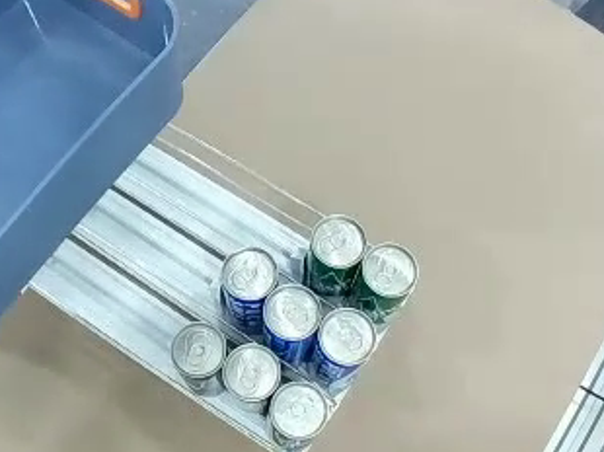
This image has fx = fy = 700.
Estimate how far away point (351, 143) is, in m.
0.806
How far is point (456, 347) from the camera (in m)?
0.735
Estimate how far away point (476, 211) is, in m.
0.774
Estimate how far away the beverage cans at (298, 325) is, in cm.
62.2
